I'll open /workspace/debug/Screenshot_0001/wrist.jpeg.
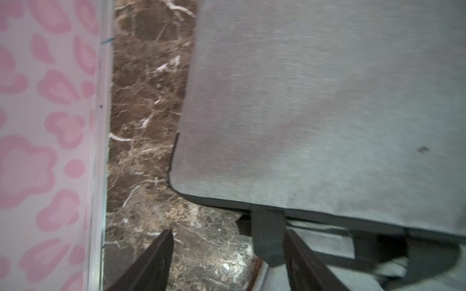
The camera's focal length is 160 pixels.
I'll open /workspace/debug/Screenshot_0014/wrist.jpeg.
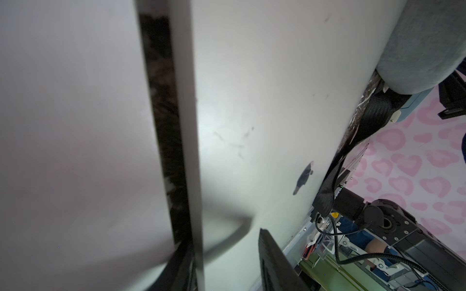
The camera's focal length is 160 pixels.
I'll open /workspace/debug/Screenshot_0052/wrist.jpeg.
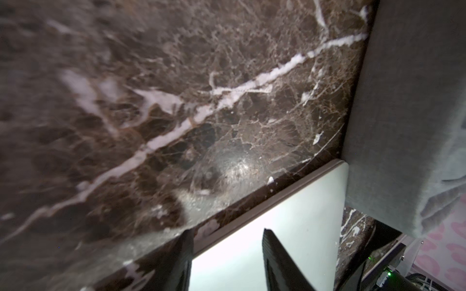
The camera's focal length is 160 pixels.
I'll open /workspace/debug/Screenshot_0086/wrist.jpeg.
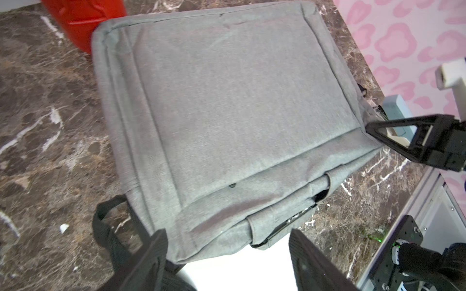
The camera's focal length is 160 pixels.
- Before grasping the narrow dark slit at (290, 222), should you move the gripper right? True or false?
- true
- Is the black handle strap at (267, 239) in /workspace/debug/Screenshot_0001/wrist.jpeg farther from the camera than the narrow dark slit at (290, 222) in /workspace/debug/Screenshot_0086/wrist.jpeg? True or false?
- false
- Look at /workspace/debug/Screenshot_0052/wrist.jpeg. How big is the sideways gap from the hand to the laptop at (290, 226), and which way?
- right 5.5 cm
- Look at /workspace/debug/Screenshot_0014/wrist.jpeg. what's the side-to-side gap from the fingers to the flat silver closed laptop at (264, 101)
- right 1.4 cm
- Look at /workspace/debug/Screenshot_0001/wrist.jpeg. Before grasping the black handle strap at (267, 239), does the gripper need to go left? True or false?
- false
